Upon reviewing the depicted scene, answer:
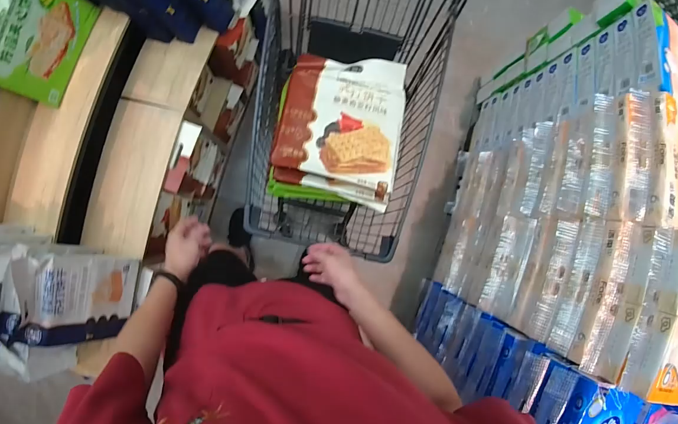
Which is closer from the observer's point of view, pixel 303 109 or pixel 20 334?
pixel 20 334

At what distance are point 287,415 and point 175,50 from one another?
90.9 cm

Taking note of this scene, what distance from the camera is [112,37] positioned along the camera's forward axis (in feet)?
2.24

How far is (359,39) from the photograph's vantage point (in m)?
1.12

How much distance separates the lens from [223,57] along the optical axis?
1.04 m

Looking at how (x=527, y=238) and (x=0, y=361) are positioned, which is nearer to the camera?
(x=0, y=361)

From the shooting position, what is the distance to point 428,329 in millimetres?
1325

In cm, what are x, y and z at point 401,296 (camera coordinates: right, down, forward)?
(28.6, 37.3, 159.4)

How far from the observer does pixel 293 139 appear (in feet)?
2.64

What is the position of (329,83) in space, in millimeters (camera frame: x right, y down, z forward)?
(-15, -315, 862)

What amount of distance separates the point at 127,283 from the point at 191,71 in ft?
1.85

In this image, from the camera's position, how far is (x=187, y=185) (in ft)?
3.55

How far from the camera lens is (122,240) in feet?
2.62

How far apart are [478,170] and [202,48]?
1081 mm

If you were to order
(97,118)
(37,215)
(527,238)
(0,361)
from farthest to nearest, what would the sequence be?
(527,238) → (97,118) → (37,215) → (0,361)

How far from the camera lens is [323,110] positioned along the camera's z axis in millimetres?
837

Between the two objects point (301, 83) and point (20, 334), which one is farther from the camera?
point (301, 83)

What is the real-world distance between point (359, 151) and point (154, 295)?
53.5 centimetres

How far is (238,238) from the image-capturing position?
4.702 ft

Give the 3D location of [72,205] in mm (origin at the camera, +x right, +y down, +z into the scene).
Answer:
(-645, -26, 720)

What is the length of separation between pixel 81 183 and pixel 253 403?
2.507 feet

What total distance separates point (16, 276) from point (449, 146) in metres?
1.72

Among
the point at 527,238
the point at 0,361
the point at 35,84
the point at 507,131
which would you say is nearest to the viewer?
the point at 0,361
